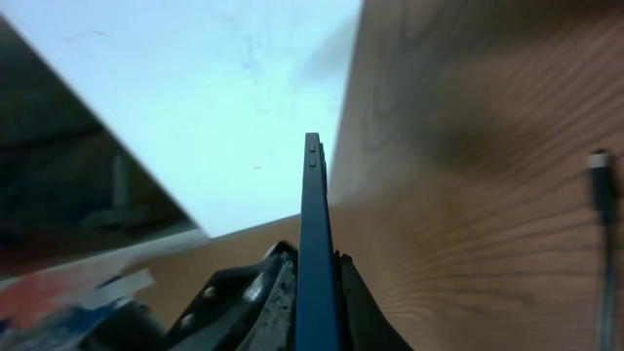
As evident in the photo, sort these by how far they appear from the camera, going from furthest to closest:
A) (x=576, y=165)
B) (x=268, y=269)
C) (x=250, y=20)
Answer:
1. (x=250, y=20)
2. (x=576, y=165)
3. (x=268, y=269)

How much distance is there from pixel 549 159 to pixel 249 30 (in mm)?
319

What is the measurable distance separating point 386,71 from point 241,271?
0.281 m

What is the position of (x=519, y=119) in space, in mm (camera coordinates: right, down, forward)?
(137, -35, 204)

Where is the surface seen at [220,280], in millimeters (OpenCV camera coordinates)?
(-53, 64, 189)

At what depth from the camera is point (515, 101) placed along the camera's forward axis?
204 mm

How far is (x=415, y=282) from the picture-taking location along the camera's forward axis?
429 mm

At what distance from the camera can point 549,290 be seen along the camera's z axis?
0.214 meters

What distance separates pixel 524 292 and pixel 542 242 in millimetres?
52

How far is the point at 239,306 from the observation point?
0.512 ft

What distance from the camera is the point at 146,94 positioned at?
0.406 meters

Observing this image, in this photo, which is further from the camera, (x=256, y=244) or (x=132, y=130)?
(x=256, y=244)

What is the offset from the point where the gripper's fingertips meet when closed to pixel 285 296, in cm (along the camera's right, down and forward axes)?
(-0.5, -0.6, -2.1)

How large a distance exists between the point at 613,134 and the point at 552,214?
63 mm

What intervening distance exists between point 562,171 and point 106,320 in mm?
320

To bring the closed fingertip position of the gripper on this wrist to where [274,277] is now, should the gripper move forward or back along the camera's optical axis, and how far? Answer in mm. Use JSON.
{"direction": "forward", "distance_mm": 55}

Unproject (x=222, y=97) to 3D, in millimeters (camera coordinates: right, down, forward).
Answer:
(-122, -109, 446)

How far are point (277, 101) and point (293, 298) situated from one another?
440 mm

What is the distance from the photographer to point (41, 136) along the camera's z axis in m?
0.972

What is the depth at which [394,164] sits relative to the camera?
403 mm

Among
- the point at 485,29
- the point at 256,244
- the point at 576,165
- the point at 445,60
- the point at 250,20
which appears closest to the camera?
the point at 576,165

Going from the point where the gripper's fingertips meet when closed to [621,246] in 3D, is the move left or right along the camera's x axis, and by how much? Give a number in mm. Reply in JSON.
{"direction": "right", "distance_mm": 162}

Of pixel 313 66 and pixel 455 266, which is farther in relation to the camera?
pixel 313 66

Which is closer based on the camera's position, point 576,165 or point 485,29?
point 576,165

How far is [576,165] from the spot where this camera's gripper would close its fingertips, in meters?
0.174

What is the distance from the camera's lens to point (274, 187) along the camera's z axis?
758 millimetres

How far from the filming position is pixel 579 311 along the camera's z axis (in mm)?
195
